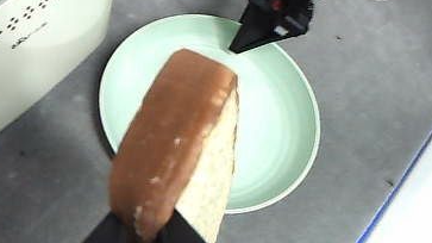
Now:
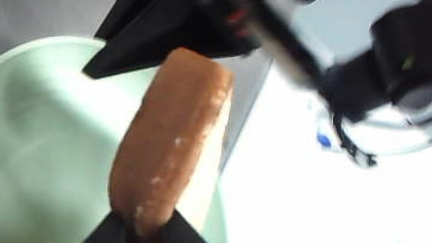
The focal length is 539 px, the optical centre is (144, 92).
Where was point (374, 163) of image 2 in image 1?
out of view
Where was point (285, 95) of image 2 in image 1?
out of view
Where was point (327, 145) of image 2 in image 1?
out of view
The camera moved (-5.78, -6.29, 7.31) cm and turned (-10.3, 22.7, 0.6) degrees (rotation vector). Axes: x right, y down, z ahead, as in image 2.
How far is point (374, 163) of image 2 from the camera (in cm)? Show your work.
In image 1: out of view, so can't triangulate
Depth ≈ 56.8 cm
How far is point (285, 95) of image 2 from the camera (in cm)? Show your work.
In image 1: out of view, so can't triangulate
Depth ≈ 54.5 cm
